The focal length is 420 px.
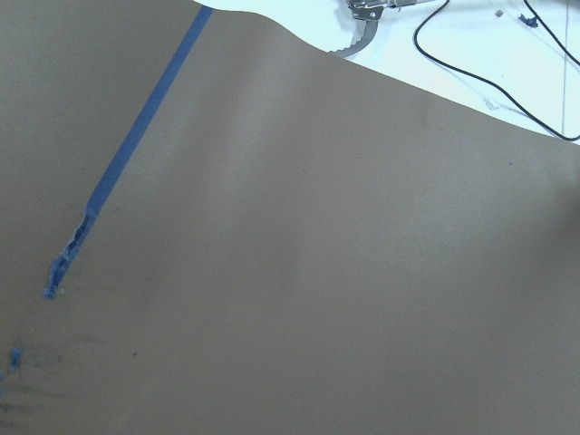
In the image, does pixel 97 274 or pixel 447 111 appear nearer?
pixel 97 274

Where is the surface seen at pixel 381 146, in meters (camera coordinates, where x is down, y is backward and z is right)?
(-0.058, -0.332, 0.072)

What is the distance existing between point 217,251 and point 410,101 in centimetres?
20.6

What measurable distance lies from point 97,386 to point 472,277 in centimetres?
25.4

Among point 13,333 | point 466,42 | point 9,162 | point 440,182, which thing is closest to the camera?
point 13,333

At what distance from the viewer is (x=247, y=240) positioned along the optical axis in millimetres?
285

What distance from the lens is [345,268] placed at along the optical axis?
28.9 centimetres

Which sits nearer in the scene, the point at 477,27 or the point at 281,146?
the point at 281,146

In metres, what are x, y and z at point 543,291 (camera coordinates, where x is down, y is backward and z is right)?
(0.052, -0.308, 0.185)

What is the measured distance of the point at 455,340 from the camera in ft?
0.93

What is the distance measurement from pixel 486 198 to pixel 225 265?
209 millimetres

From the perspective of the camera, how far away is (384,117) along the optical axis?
343 millimetres

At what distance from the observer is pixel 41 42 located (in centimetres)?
31.5

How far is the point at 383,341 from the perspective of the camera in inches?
10.81

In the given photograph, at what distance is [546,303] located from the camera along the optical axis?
1.001 ft

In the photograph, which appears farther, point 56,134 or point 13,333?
point 56,134

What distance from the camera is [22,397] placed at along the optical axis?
0.23m

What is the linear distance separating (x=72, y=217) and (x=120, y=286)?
5.6 centimetres

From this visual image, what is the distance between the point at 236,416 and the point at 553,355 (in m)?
0.22

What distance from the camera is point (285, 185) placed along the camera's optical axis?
305 millimetres

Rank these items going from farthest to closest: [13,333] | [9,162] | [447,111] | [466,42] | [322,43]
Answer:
[466,42], [322,43], [447,111], [9,162], [13,333]

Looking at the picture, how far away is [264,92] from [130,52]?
107 millimetres

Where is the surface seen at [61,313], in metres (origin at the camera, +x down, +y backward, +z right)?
(0.055, -0.248, -0.135)
